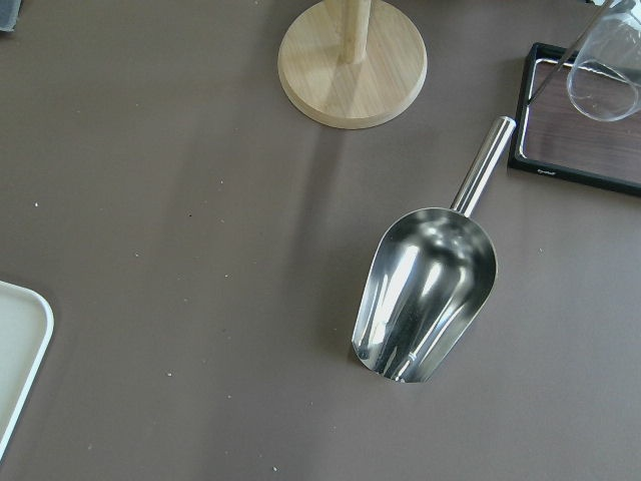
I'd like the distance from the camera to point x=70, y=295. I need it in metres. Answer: 0.416m
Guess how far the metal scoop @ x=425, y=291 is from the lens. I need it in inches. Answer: 15.2in
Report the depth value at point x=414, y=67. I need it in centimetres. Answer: 46.1cm
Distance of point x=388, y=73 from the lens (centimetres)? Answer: 45.9cm
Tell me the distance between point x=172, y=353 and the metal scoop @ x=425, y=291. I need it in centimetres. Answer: 22.2cm
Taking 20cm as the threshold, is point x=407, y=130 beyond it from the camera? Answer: yes
